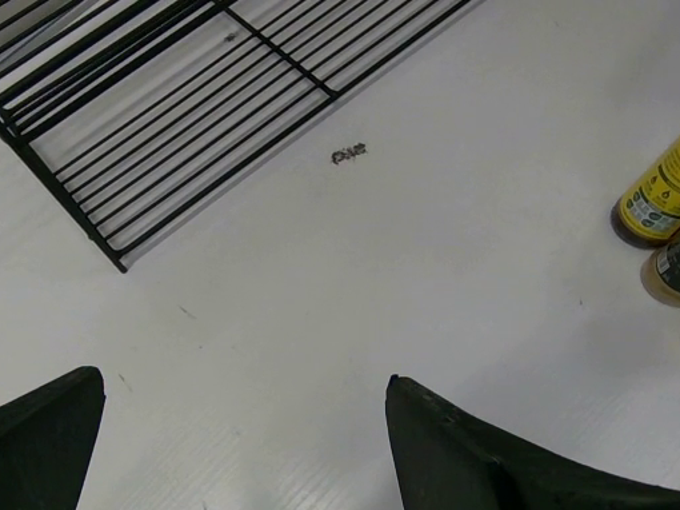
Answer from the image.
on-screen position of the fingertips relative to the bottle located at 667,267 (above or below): below
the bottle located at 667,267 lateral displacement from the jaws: 9.9 inches right
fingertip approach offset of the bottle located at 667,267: 5.8 inches
